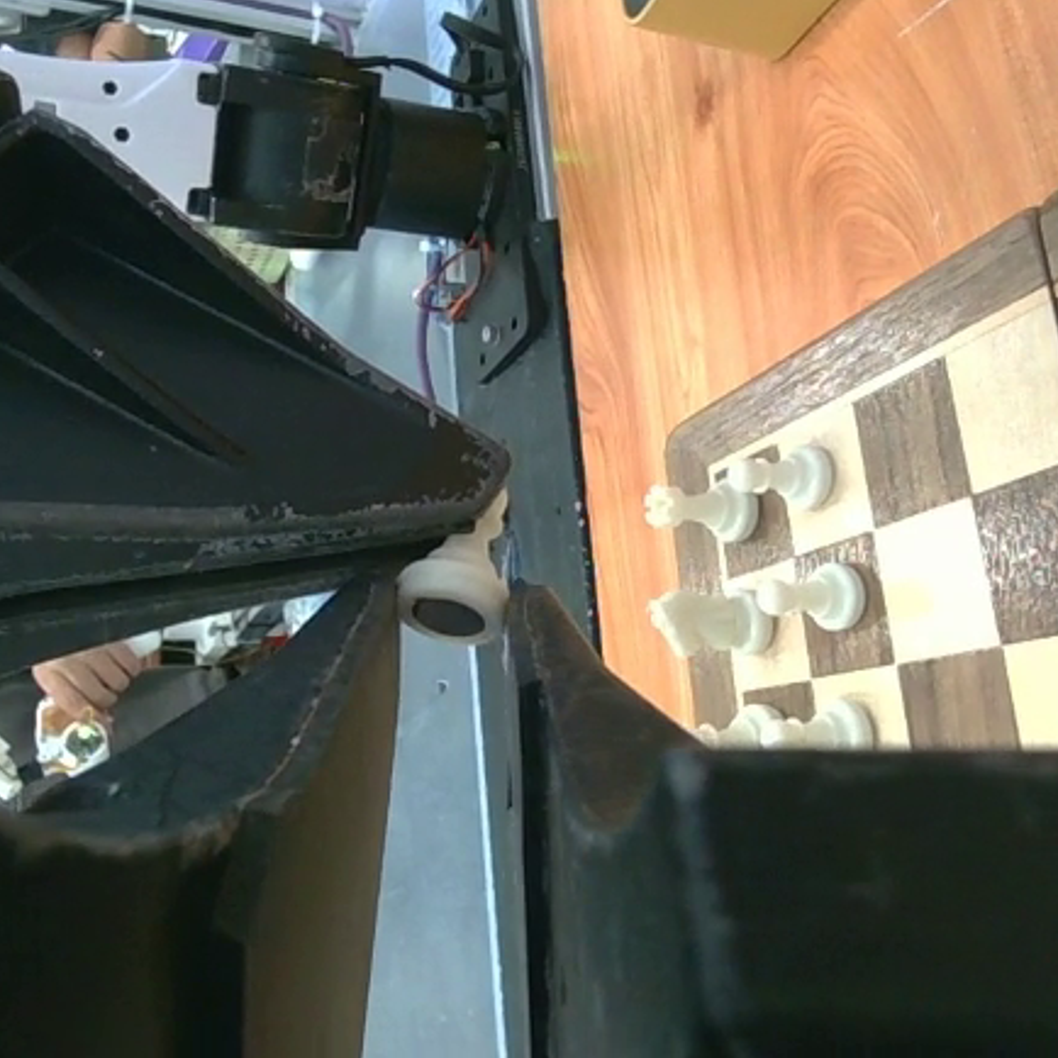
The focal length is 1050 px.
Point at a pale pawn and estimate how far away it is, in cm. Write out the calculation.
Location: (722, 510)
Edge pixels: (648, 496), (755, 520)
Span in pixels = √((755 - 648)² + (520 - 496)²) = 110 px
Real span ≈ 2.9 cm
Distance from the camera = focal length × real span / span in pixels = 1050 × 2.9 / 110 = 27.7 cm
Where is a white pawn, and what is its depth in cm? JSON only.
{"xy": [795, 476], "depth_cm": 25.5}
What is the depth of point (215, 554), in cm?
12.9
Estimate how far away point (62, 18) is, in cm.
74.5
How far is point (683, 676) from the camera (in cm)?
35.6
